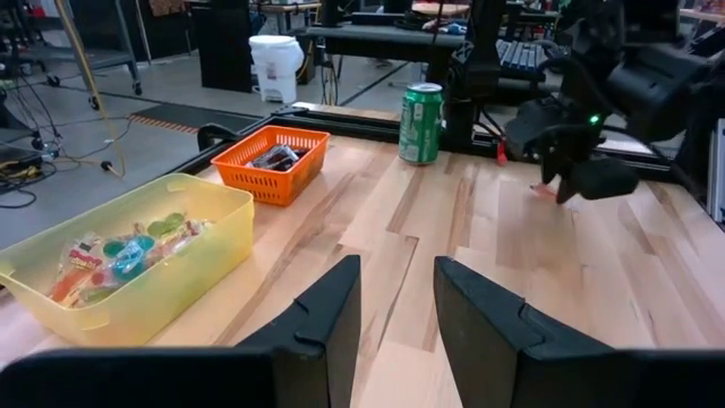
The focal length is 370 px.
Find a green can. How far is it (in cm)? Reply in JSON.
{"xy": [416, 145], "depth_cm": 58.9}
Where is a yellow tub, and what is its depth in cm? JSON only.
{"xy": [125, 319], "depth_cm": 27.4}
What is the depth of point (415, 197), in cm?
52.0
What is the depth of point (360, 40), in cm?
101.5
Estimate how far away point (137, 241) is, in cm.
35.0
